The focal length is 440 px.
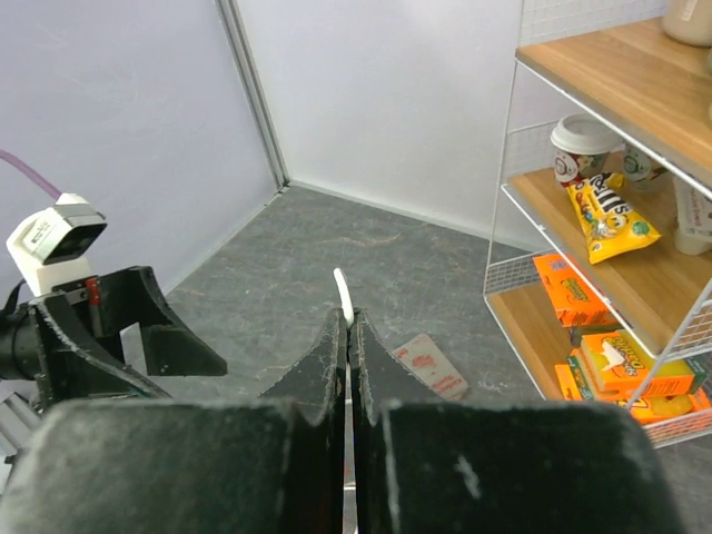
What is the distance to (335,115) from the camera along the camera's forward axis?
912 mm

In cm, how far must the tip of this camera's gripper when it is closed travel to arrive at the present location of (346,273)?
69.6

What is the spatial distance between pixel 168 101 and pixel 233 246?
314 millimetres

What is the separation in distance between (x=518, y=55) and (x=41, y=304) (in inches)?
19.10

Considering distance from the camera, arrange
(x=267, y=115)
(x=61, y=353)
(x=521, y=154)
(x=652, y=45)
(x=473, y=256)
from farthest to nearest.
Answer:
1. (x=267, y=115)
2. (x=473, y=256)
3. (x=521, y=154)
4. (x=652, y=45)
5. (x=61, y=353)

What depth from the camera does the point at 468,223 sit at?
0.885m

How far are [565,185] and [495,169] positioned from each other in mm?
268

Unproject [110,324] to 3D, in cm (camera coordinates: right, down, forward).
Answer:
(-19.9, 4.6, 35.3)

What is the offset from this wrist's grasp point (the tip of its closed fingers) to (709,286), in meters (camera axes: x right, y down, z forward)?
(0.245, -0.005, 0.145)

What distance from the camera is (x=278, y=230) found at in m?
0.973

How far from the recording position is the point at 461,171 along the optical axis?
0.827 metres

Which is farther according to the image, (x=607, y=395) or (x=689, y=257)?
(x=607, y=395)

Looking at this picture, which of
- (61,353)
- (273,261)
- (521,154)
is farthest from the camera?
(273,261)

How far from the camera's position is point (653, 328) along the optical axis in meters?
0.381

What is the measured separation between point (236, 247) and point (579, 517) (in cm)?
96.7

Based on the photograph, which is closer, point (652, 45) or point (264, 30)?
point (652, 45)

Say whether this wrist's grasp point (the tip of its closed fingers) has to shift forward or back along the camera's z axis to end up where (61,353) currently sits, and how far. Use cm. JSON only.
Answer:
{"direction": "forward", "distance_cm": 14.0}

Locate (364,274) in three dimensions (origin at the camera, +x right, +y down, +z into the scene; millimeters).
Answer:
(20, 13, 836)

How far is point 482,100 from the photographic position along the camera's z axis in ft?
2.347

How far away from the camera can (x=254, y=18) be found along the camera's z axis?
0.864 meters

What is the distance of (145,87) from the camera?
78.4cm

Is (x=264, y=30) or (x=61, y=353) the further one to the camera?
(x=264, y=30)

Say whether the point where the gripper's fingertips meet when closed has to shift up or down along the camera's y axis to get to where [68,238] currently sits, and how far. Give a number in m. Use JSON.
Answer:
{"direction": "up", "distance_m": 0.039}

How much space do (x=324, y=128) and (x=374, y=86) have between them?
17.9cm

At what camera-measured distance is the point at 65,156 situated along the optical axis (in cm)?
70.9

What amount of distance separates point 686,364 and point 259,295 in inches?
26.25

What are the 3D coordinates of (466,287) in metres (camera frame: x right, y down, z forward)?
(0.200, 0.035, 0.774)
